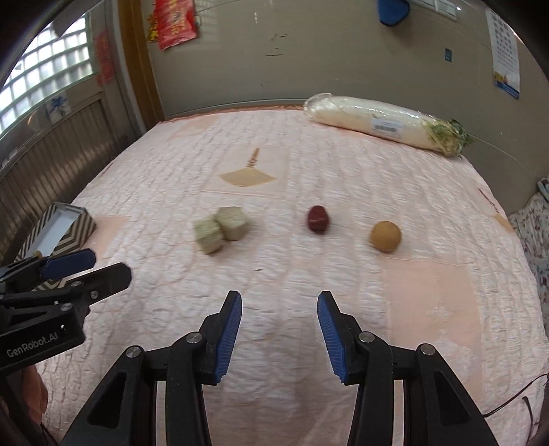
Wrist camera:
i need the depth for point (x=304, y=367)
0.119 m

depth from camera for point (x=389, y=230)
0.159 m

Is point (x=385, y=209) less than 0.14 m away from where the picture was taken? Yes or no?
No

